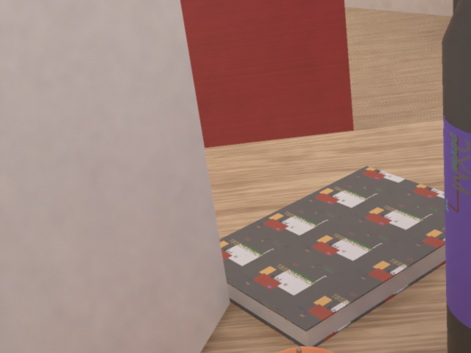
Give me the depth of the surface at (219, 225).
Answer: 61 cm
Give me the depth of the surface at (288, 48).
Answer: 187 cm
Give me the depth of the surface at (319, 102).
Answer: 193 cm
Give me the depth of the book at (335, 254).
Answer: 51 cm
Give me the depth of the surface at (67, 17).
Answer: 32 cm
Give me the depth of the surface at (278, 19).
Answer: 184 cm
